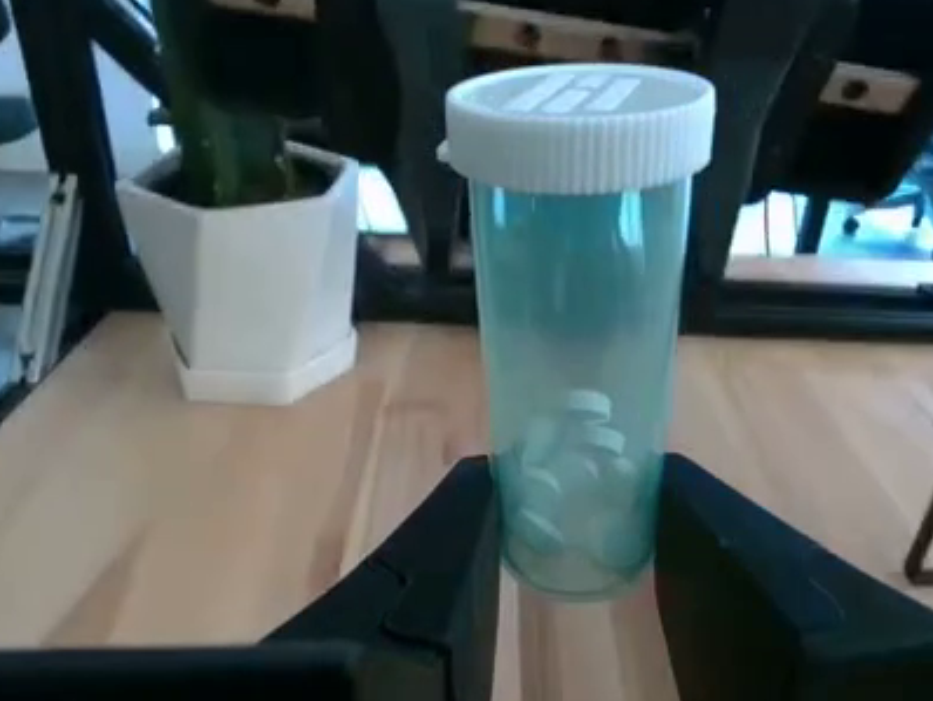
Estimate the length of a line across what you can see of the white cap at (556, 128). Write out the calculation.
Physical size ≈ 2.7 cm
Edges: (446, 128), (711, 128)
Size in the image = 711 − 446 = 265 px
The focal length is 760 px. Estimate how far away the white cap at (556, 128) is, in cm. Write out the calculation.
Distance = focal length × physical size / size in the image = 760 × 2.7 / 265 = 7.7 cm
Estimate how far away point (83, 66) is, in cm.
51.0
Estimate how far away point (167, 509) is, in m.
0.407
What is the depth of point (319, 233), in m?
0.450
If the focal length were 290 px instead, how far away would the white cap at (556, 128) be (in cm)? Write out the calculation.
Distance = focal length × physical size / size in the image = 290 × 2.7 / 265 = 3.0 cm
